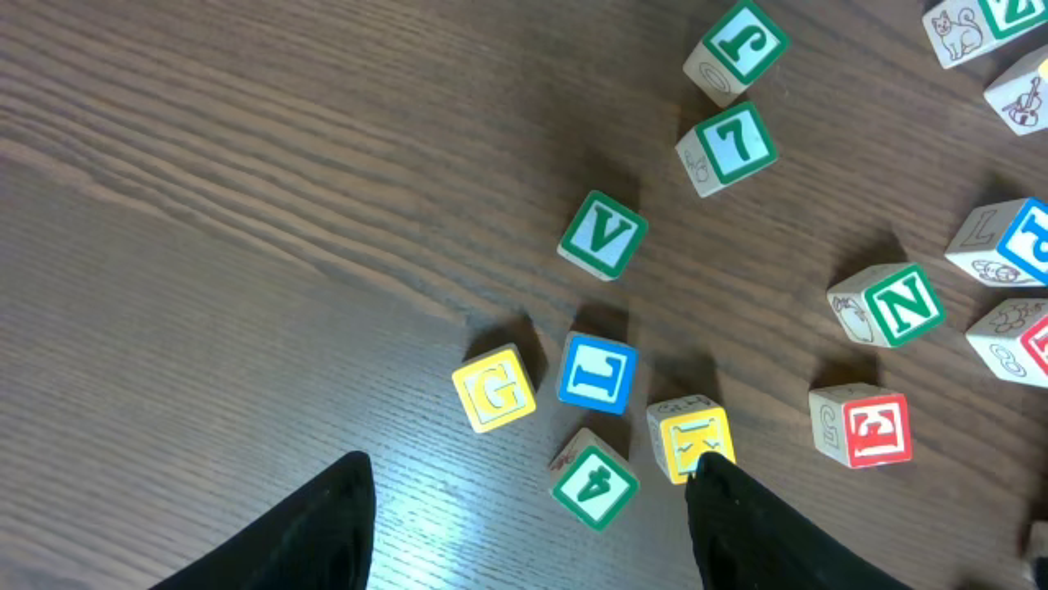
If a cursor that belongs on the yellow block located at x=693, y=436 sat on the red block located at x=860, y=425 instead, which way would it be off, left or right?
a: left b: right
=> b
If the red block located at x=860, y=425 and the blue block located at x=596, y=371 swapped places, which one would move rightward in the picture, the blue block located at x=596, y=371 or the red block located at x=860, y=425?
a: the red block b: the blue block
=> b
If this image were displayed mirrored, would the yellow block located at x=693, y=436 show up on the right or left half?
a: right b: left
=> b
